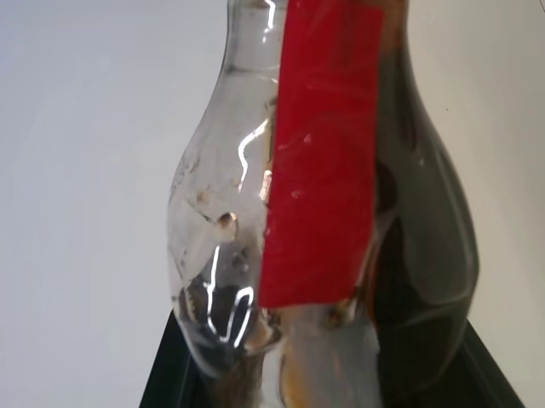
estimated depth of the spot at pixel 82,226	0.345 m
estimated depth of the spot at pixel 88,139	0.354 m
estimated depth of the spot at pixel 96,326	0.332 m
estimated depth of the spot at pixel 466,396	0.063 m
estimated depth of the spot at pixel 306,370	0.075 m
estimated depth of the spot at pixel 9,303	0.339 m
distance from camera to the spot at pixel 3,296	0.340 m
